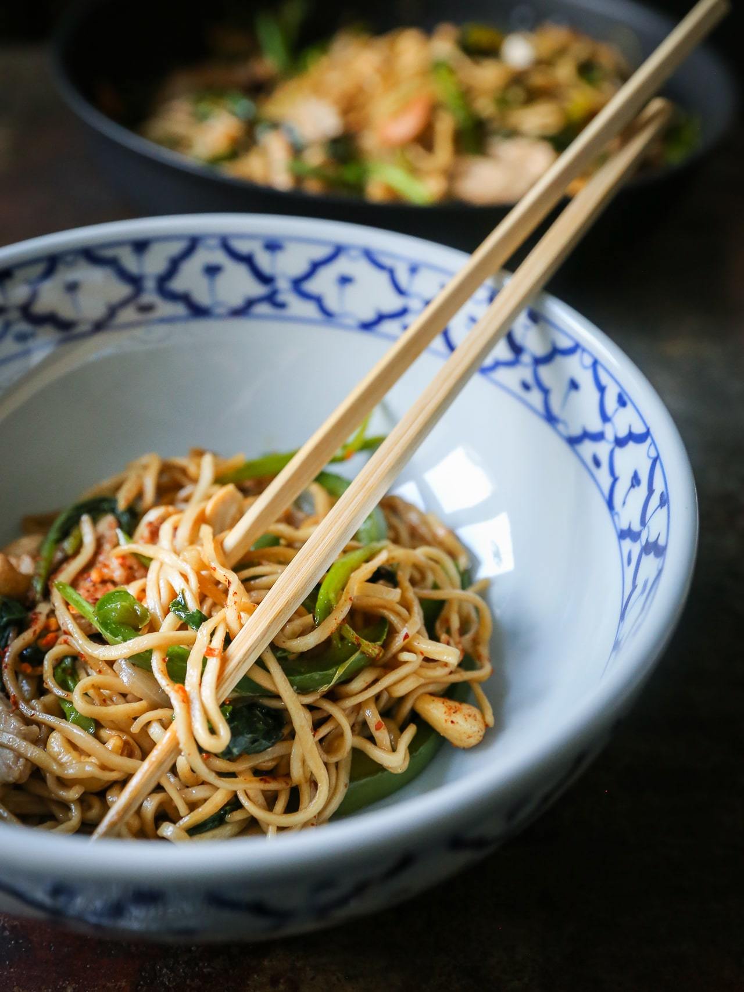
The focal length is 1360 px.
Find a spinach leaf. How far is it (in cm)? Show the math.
Location: (252, 728)
Opposite edges: (220, 754), (283, 717)
Apparent span = √((283 − 220)² + (754 − 717)²) = 73 px
Actual span ≈ 1.6 cm
Depth = focal length × actual span ÷ apparent span = 1360 × 1.6 ÷ 73 = 29.8 cm
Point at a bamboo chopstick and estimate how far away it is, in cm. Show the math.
Location: (401, 447)
Opposite edges: (98, 833), (664, 104)
Apparent span = √((664 − 98)² + (833 − 104)²) = 923 px
Actual span ≈ 21.6 cm
Depth = focal length × actual span ÷ apparent span = 1360 × 21.6 ÷ 923 = 31.8 cm
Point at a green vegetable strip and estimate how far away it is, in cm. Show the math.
Location: (285, 458)
Opposite edges: (217, 478), (384, 439)
Apparent span = √((384 − 217)² + (478 − 439)²) = 171 px
Actual span ≈ 4.5 cm
Depth = focal length × actual span ÷ apparent span = 1360 × 4.5 ÷ 171 = 35.8 cm
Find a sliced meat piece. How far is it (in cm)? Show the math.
Location: (502, 171)
Opposite edges: (451, 192), (554, 150)
Apparent span = √((554 − 451)² + (192 − 150)²) = 111 px
Actual span ≈ 4.2 cm
Depth = focal length × actual span ÷ apparent span = 1360 × 4.2 ÷ 111 = 51.5 cm
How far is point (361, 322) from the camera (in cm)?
37.2
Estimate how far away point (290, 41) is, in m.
0.61
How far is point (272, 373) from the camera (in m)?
0.38
